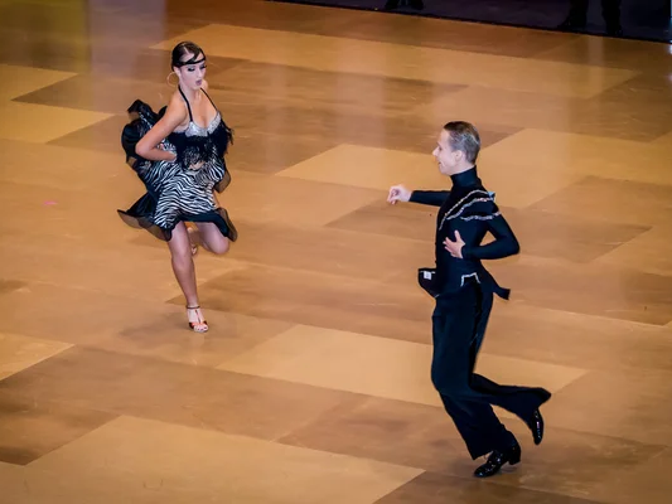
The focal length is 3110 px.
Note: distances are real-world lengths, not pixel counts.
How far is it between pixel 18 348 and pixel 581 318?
3534 millimetres

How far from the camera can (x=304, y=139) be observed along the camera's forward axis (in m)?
26.1

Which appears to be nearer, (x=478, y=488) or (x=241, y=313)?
(x=478, y=488)

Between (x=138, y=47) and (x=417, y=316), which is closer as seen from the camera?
(x=417, y=316)

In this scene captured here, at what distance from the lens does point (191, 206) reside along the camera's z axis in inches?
730

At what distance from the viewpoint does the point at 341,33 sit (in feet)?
106

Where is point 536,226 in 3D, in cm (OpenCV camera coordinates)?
(145, -19, 2247)

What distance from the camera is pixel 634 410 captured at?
56.3 ft

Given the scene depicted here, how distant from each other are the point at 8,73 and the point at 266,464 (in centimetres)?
1442

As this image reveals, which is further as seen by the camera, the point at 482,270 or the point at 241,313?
the point at 241,313

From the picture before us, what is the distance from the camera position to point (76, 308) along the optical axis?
19.8 metres

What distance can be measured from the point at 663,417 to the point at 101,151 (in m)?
9.63

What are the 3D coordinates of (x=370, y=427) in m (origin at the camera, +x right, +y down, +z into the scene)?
(0.18, 0.95, 16.78)

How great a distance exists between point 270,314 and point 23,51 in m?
12.4

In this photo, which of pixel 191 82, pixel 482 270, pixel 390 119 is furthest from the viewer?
pixel 390 119

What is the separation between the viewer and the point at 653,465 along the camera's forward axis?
1596 centimetres

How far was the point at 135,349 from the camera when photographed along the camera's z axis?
18681 mm

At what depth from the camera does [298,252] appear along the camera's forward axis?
21546 millimetres

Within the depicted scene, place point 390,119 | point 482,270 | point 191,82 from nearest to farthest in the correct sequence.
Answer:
1. point 482,270
2. point 191,82
3. point 390,119

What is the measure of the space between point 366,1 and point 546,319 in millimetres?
15699

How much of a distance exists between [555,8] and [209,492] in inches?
766

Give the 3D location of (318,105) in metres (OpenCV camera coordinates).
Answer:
(-0.16, -1.31, 27.80)

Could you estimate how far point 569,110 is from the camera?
27.5 m
